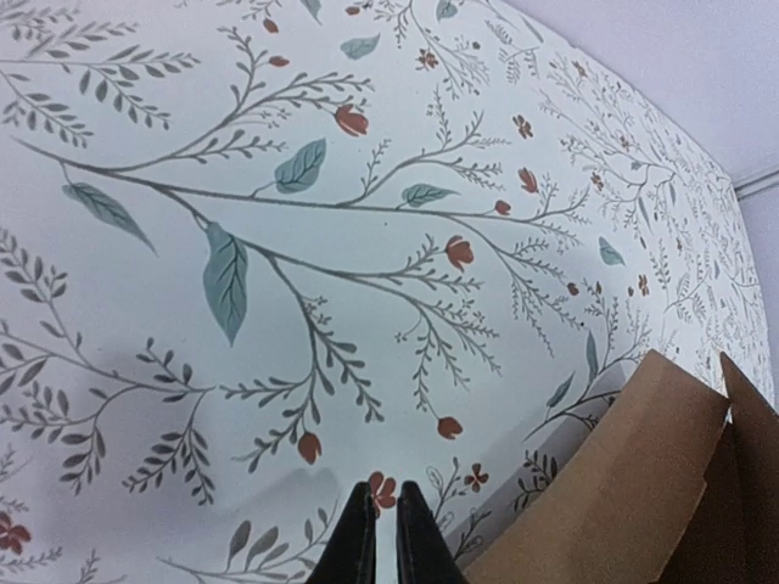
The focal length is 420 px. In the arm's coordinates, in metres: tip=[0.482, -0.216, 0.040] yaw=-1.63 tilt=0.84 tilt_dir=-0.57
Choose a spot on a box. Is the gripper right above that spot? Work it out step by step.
Box: at (666, 495)
Where the gripper would land: (324, 473)
Error right in the picture ~ 0.135 m
Error up in the picture ~ -0.026 m
Picture right, in the arm's axes = (cos(yaw), sin(yaw)) = (cos(-1.63), sin(-1.63)) = (-0.059, -0.998)
Picture up, in the arm's axes = (-sin(yaw), cos(yaw)) = (0.998, -0.059)
Move = error right * picture right + error up * picture up = 0.135 * (-0.059, -0.998) + (-0.026) * (0.998, -0.059) = (-0.034, -0.133) m
Target = tip + move = (0.482, -0.216) + (-0.034, -0.133) = (0.448, -0.349) m
Distance to move = sqrt((-0.034)**2 + (-0.133)**2) = 0.137 m
Lined up (within 0.02 m)? 0.137 >= 0.02, so no
